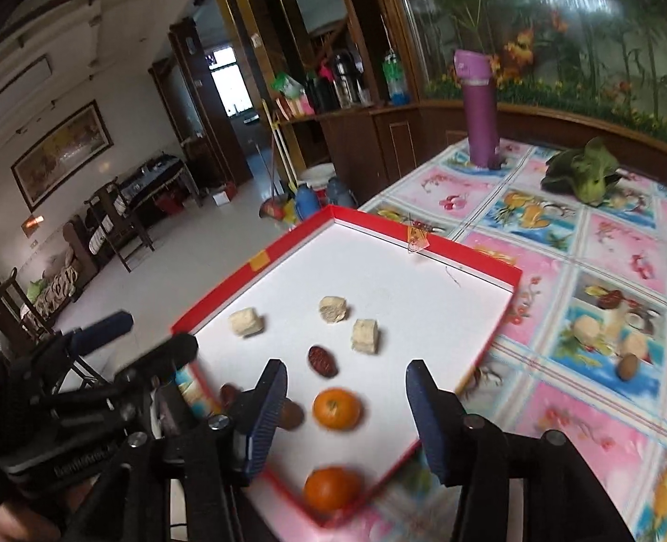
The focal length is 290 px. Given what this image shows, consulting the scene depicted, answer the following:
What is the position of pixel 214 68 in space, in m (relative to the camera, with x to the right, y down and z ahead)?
(-2.096, -3.543, 3.830)

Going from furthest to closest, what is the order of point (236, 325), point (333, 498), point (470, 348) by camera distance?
1. point (236, 325)
2. point (470, 348)
3. point (333, 498)

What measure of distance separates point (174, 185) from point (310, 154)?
2516 mm

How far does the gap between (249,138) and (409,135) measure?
10.778 ft

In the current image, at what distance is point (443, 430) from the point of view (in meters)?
0.07

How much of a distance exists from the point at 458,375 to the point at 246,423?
0.17m

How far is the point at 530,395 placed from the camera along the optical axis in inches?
6.22

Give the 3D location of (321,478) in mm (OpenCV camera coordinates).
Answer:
(-8, 115, 133)

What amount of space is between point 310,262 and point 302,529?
0.27 metres

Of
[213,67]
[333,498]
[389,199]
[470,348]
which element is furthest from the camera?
[213,67]

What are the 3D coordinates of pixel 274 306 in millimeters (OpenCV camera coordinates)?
(-61, 36, 292)

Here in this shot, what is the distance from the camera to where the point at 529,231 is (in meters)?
0.29

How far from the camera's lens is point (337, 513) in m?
0.12

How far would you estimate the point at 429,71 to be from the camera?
3.656 feet

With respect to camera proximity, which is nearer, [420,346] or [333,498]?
[333,498]

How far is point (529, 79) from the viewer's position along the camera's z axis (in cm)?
80.3

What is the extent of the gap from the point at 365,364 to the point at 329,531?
0.13m

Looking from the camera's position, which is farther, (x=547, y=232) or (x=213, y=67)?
(x=213, y=67)

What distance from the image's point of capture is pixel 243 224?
7.808 ft

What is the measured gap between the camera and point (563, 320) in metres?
0.19

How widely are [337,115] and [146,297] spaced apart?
6.362 ft

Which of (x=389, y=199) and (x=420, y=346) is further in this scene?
(x=389, y=199)

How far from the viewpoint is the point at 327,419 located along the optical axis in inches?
6.64
